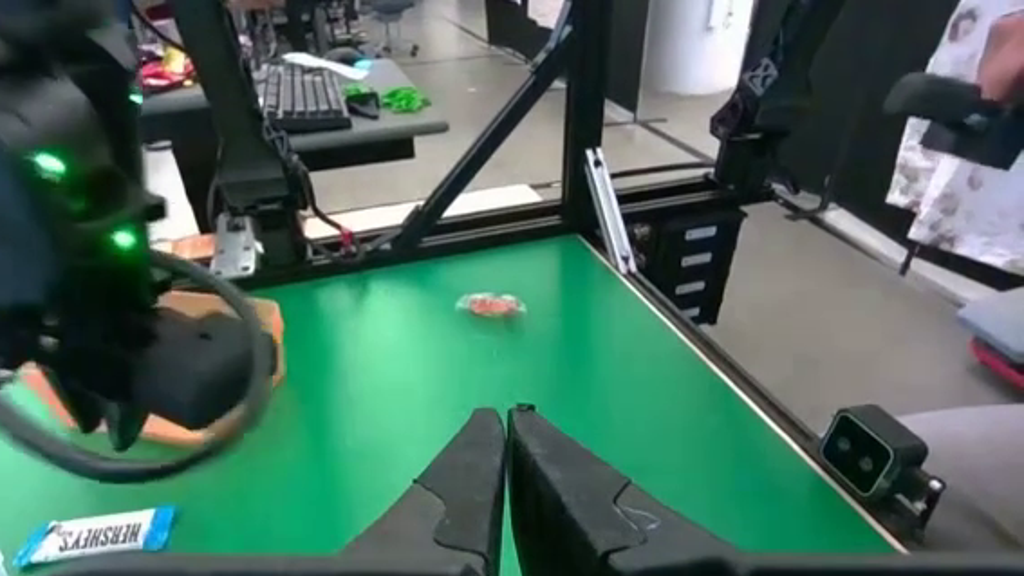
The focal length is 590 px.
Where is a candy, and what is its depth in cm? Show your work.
Position in the image: (130, 531)
Edge pixels: (22, 548), (170, 526)
Size in the image = √((170 - 22)² + (548 - 526)²) = 150 px
Physical size ≈ 9.7 cm
Depth = focal length · physical size / size in the image = 590 · 9.7 / 150 = 38.2 cm
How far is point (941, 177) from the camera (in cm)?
184.3
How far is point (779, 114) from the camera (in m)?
0.686
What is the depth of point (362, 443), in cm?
45.0
